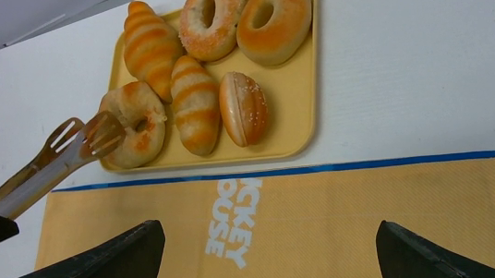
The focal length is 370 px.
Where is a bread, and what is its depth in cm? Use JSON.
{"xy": [152, 42], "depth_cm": 44.4}
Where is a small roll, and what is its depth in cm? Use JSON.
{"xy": [243, 101], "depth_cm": 36.0}
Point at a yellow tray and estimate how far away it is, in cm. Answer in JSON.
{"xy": [287, 84], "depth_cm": 39.7}
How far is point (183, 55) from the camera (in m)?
0.47
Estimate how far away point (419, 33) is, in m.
0.35
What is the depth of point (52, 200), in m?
0.53
